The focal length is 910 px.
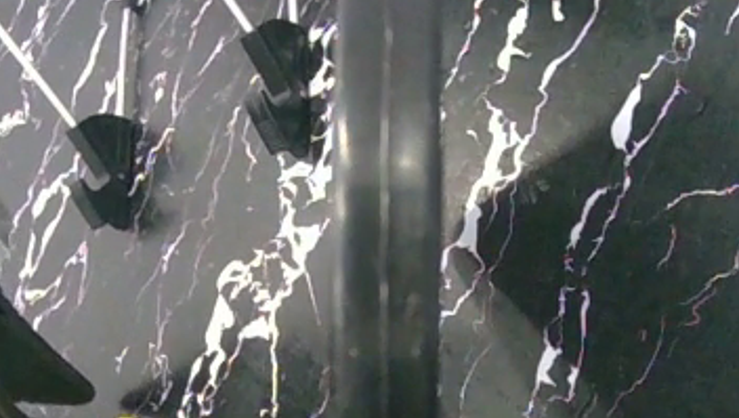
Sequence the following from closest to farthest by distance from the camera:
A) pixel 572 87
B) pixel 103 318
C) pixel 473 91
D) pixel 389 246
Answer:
1. pixel 389 246
2. pixel 572 87
3. pixel 473 91
4. pixel 103 318

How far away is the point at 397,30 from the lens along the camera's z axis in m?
0.069

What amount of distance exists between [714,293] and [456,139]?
141 millimetres

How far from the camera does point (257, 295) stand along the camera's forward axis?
1.539 feet

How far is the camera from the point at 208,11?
562 mm

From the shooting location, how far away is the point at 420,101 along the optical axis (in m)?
0.067

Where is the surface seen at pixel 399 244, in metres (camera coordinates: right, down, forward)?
(0.002, 0.003, 0.065)

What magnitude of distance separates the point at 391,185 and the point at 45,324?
574 mm

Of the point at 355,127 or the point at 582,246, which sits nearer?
the point at 355,127

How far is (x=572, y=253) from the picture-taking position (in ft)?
1.170

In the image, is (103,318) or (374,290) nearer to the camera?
(374,290)

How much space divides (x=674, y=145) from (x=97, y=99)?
40.9cm

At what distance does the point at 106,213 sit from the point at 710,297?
36.3 cm

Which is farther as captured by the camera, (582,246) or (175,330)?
(175,330)

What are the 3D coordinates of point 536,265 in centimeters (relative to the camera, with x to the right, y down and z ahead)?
(6.8, 2.3, 36.6)

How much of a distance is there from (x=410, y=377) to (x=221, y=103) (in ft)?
1.570

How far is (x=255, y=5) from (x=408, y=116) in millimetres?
484

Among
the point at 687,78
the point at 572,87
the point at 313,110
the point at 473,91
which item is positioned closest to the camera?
the point at 687,78

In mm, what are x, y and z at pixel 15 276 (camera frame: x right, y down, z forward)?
(-242, 47, 632)

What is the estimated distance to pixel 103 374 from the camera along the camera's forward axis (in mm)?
536

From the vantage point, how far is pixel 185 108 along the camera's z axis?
0.552 meters

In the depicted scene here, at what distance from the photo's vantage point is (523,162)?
15.11 inches

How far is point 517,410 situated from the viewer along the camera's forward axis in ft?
1.158
